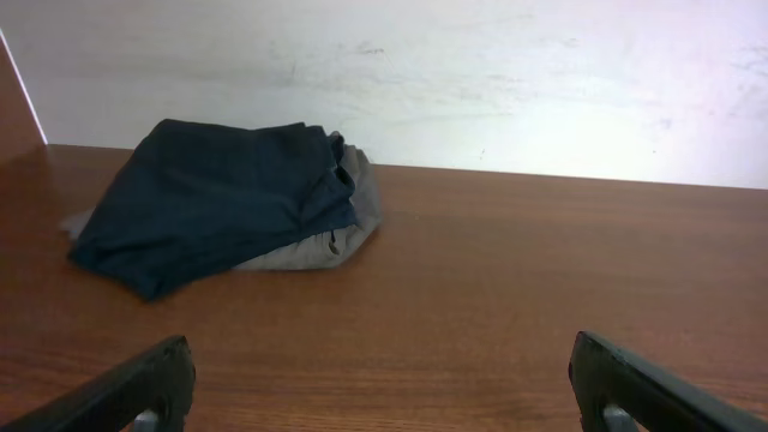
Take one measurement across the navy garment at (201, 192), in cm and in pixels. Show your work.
Physical span ~ 30.5 cm
Edges: (78, 239), (342, 141)
Apparent span = sqrt((342 - 78)**2 + (239 - 141)**2) = 282 px
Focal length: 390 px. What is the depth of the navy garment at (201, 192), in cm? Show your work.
Depth = focal length * physical span / apparent span = 390 * 30.5 / 282 = 42.2 cm
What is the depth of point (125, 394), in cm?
7.1
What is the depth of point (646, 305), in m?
0.372
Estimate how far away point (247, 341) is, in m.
0.309
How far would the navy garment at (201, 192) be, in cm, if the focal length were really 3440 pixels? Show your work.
Depth = focal length * physical span / apparent span = 3440 * 30.5 / 282 = 372.1 cm
